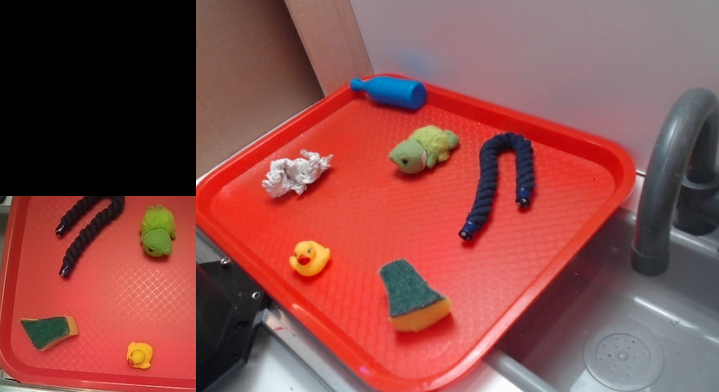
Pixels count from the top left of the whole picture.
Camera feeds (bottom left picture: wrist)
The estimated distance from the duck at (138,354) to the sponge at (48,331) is 11.2 cm.
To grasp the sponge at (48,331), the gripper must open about 3.6 cm.
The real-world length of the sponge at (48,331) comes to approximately 6.1 cm.
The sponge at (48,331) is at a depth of 26.2 cm.
